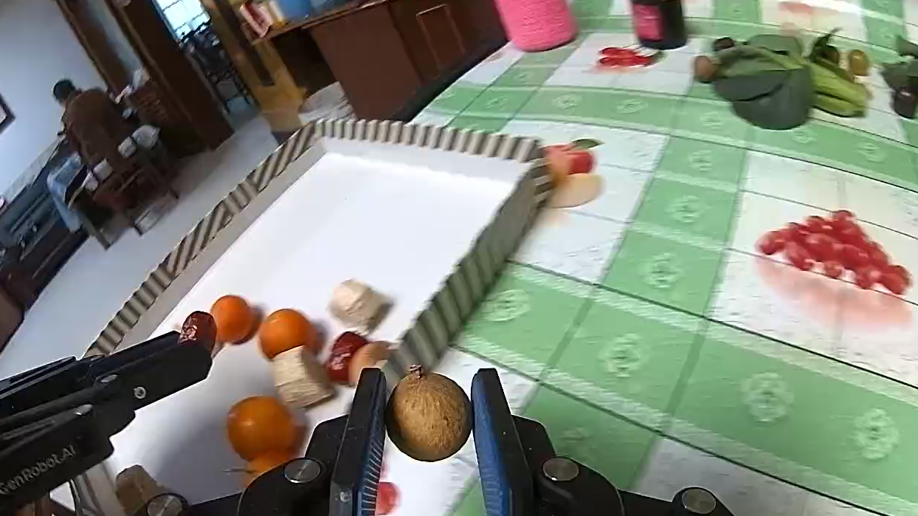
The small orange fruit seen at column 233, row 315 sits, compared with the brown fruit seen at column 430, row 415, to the left in the photo.
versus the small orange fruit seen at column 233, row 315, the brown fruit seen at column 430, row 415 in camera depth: closer
